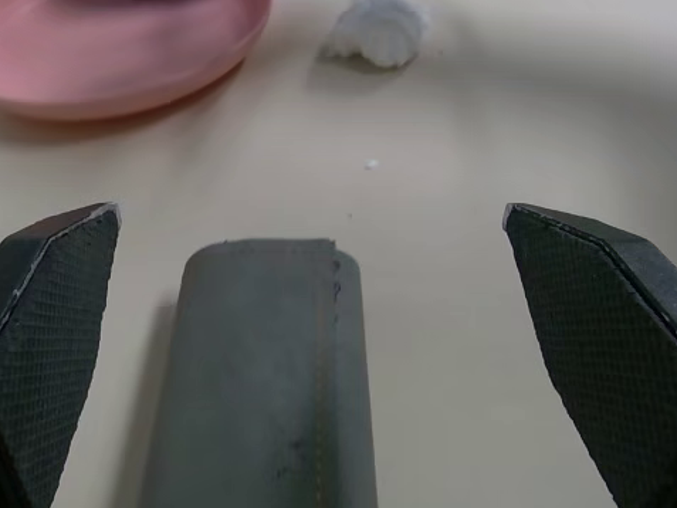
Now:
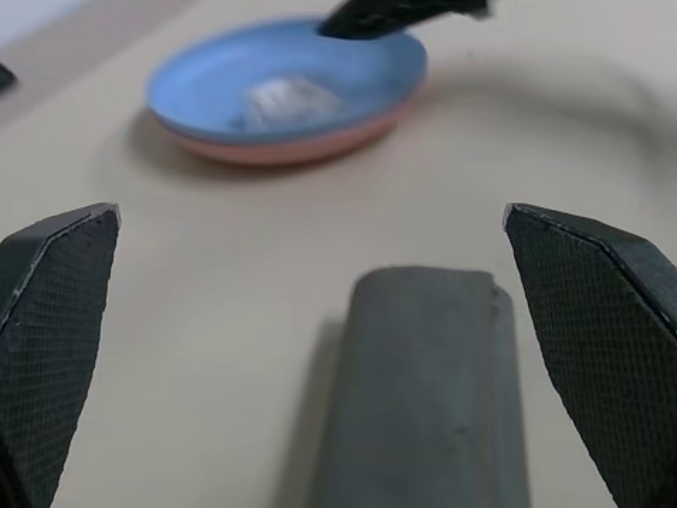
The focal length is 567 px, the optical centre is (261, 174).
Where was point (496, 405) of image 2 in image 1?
[335, 388]
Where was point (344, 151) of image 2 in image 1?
[179, 107]
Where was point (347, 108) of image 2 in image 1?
[181, 58]
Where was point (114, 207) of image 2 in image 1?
on the gripper
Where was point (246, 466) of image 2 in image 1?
[71, 496]
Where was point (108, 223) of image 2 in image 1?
on the gripper
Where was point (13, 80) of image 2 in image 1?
out of view
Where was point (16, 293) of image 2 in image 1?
on the gripper
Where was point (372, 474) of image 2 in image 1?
[205, 494]
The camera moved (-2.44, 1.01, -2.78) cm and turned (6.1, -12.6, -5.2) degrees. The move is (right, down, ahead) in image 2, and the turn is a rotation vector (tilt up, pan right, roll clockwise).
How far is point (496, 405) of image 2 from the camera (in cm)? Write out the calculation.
Match in image 1: (335, 388)
Lens distortion: small
With the camera's turn undone = (335, 388) rotated by (-6.1, 12.6, 5.2) degrees = (450, 487)
Disparity in y = 487 - 405 = 82 px
Pixels from centre = 487 - 174 = 313 px
Depth = (focal length · move down - pixels from centre · move ahead) / disparity = (567 · 1.01 - 313 · (-2.78)) / 82 = (572.67 - (-870.14)) / 82 = 1442.81 / 82 = 17.6 cm
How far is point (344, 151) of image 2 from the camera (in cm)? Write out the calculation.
Match in image 1: (179, 107)
Lens distortion: small
With the camera's turn undone = (179, 107) rotated by (-6.1, 12.6, 5.2) degrees = (308, 167)
Disparity in x = 308 - 344 = -36 px
Pixels from centre = 308 - 261 = 47 px
Depth = (focal length · move right - pixels from centre · move ahead) / disparity = (567 · (-2.44) - 47 · (-2.78)) / (-36) = (-1383.48 - (-130.66)) / (-36) = -1252.82 / (-36) = 34.8 cm
